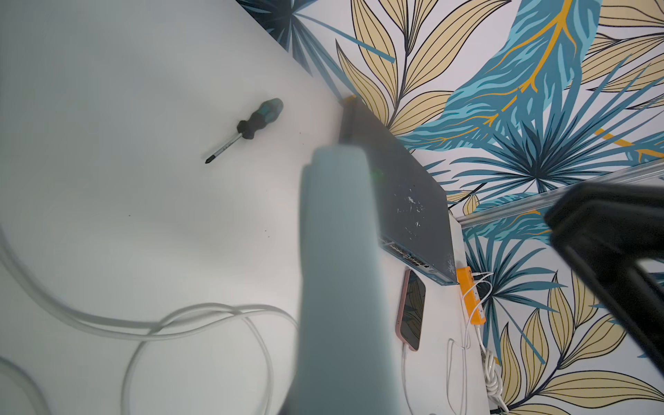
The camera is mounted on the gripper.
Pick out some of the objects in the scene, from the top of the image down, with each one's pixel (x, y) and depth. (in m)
- black and teal screwdriver: [269, 110], 0.363 m
- dark gray metal box: [412, 209], 0.570 m
- orange power strip: [466, 280], 0.726 m
- pink smartphone: [408, 325], 0.479 m
- white cable: [493, 381], 0.658 m

